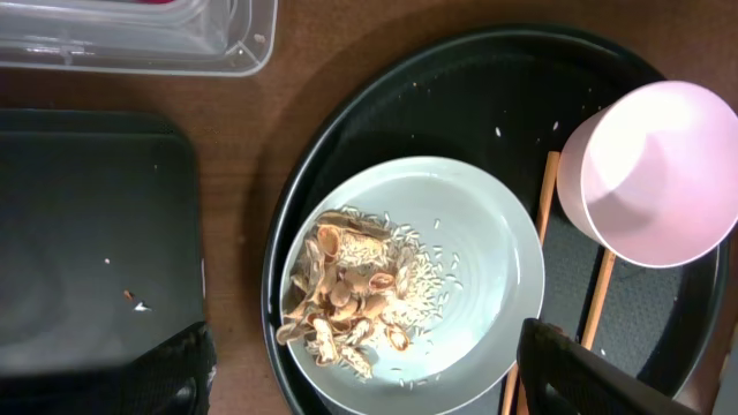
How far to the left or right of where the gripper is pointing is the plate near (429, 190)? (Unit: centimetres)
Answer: right by 4.1
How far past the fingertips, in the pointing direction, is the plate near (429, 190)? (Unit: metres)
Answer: 0.169
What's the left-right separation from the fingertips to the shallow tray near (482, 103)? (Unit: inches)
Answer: right by 3.1
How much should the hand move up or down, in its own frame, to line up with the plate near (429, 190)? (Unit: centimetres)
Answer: down by 3.2
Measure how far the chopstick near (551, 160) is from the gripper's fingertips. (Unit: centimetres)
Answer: 23.7
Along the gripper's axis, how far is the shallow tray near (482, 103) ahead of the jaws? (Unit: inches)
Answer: 7.8
